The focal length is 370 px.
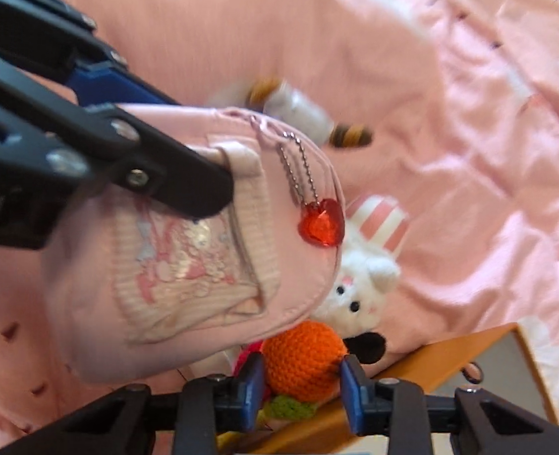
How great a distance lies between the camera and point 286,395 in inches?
4.99

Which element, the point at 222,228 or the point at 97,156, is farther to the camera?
the point at 222,228

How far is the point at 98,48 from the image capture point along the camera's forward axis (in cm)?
9.9

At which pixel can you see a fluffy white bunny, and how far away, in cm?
(360,284), 22.3 cm

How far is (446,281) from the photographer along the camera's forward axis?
11.37 inches

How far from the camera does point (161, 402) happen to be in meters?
0.084

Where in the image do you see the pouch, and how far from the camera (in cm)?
[192, 259], 10.9 cm

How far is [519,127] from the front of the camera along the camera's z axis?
0.329 m

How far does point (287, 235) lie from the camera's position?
5.32 inches

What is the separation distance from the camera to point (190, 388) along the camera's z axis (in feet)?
0.286

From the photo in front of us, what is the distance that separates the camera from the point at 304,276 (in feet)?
0.454

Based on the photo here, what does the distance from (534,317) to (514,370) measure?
113 millimetres

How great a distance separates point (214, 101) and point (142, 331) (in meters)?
0.173

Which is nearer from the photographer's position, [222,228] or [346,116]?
[222,228]

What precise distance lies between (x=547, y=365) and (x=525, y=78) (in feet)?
1.227

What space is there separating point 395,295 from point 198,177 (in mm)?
219

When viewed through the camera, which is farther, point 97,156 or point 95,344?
point 95,344

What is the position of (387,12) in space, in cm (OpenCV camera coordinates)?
(8.7, -18.8, 27.2)

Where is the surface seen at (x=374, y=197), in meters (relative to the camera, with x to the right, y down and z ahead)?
(0.066, -0.022, 0.254)
